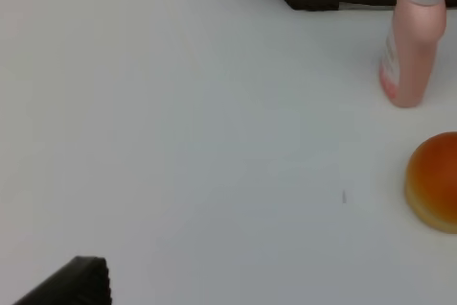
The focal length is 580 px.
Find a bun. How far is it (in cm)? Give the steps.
Location: (455, 174)
Opposite edges: (456, 132), (456, 232)
Apparent span = 232 - 132 = 100 px
Physical span ~ 6.8 cm
Distance from the camera = focal length * physical span / apparent span = 580 * 6.8 / 100 = 39.4 cm
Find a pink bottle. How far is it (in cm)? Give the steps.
Location: (419, 15)
Opposite edges: (391, 25), (440, 37)
Apparent span = sqrt((440 - 391)**2 + (37 - 25)**2) = 50 px
Physical span ~ 3.6 cm
Distance from the camera = focal length * physical span / apparent span = 580 * 3.6 / 50 = 41.8 cm
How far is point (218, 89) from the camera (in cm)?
48.9
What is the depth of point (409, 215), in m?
0.42
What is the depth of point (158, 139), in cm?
46.0
